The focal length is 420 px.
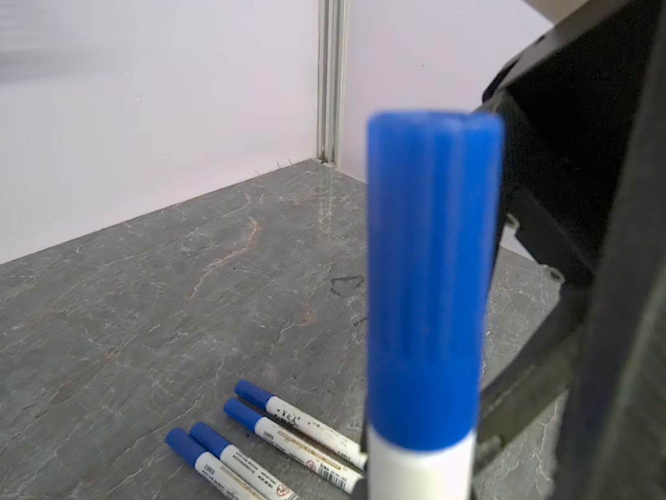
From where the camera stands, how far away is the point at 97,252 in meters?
0.558

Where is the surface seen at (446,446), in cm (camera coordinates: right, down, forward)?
(1.4, 2.3, 5.1)

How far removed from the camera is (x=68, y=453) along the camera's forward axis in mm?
350

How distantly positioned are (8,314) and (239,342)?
22.3 centimetres

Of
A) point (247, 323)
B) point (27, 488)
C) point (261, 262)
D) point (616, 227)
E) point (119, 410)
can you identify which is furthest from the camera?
point (261, 262)

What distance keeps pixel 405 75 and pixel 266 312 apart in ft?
1.514

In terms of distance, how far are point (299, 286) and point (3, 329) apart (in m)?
0.276

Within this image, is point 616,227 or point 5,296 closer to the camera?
point 616,227

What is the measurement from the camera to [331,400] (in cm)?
38.8

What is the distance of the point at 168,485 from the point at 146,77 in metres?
0.470

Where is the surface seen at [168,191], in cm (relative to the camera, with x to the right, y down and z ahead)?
(-23.0, -7.8, 66.9)

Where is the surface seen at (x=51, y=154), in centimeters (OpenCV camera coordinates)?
(-31.5, -10.1, 55.3)

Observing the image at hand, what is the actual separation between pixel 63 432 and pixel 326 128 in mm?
636

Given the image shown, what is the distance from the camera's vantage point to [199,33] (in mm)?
630

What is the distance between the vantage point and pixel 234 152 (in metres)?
0.734

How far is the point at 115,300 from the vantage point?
48.9cm

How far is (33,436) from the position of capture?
0.363 metres

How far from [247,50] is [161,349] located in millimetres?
455

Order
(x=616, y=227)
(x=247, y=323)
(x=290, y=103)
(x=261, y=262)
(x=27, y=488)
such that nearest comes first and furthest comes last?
(x=616, y=227), (x=27, y=488), (x=247, y=323), (x=261, y=262), (x=290, y=103)

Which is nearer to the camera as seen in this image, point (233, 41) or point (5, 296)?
point (5, 296)

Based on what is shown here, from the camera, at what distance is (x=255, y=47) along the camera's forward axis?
698mm

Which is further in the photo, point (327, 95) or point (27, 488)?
point (327, 95)

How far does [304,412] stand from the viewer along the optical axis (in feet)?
1.243
